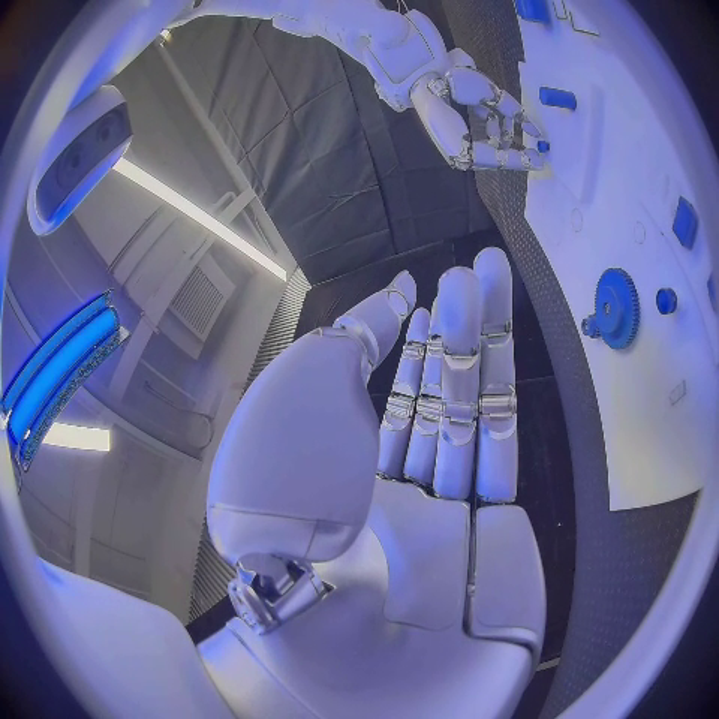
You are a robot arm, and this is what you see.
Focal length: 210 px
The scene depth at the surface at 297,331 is 4.0 feet.
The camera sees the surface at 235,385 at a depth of 5.3 feet.
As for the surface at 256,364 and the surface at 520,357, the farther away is the surface at 256,364.
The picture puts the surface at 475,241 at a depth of 3.2 feet.
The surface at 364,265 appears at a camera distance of 4.1 feet.
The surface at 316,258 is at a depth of 4.1 feet.
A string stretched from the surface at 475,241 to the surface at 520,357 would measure 2.0 feet.
